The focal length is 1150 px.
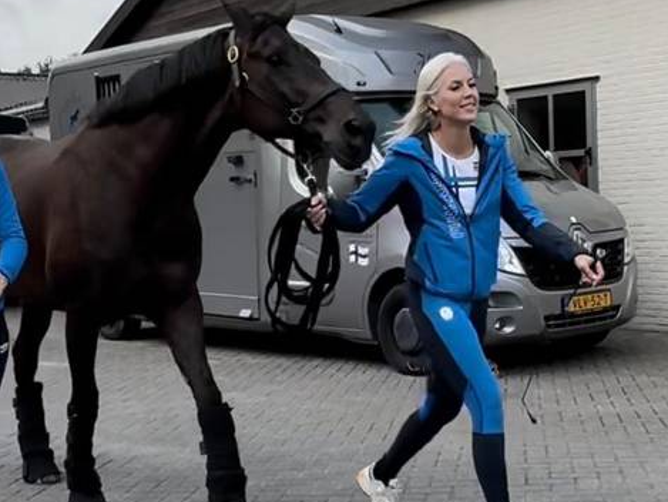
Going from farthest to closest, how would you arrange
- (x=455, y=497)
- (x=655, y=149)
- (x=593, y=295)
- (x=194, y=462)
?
1. (x=655, y=149)
2. (x=593, y=295)
3. (x=194, y=462)
4. (x=455, y=497)

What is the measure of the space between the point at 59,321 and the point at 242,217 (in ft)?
18.1

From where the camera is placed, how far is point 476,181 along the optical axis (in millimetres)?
4620

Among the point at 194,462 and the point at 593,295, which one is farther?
the point at 593,295

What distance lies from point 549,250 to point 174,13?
549 inches

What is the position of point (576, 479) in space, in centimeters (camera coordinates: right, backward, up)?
(126, -596, -119)

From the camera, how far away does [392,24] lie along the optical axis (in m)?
10.8

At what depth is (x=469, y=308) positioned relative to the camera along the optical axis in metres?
4.61

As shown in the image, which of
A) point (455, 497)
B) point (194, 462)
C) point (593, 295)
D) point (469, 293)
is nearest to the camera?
point (469, 293)

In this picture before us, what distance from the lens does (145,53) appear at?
11792mm

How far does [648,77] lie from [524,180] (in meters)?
2.56

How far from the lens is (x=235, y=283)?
11.3 m

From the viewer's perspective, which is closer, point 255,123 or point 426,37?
point 255,123

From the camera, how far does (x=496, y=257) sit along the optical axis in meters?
4.72

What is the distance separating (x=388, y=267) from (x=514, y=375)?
4.55ft

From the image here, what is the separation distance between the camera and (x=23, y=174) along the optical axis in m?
5.99

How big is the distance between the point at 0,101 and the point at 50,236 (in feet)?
131

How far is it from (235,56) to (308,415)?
3.83 m

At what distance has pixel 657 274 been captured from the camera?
1174 centimetres

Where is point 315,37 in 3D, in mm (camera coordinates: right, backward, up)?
(-167, -10421, 1919)

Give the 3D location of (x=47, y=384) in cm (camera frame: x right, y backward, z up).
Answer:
(-252, -1012, -117)

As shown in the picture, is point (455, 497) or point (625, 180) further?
point (625, 180)

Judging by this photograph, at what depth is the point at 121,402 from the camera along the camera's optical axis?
8.90 meters
